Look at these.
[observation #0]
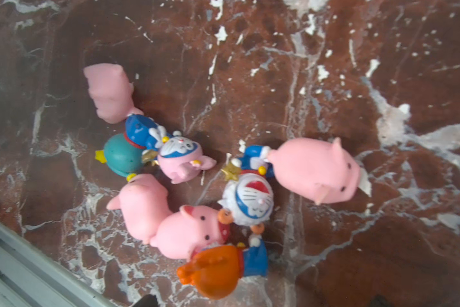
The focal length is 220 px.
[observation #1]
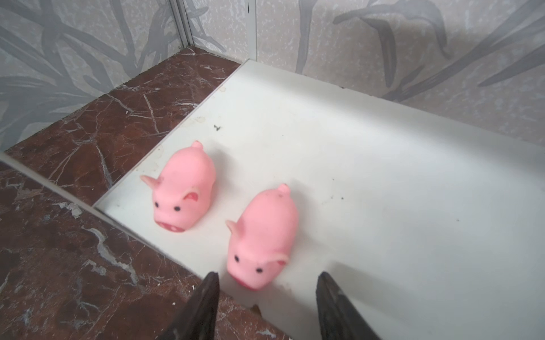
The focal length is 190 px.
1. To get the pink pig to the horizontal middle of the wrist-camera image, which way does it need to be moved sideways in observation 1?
right
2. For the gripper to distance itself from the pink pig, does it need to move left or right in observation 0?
right
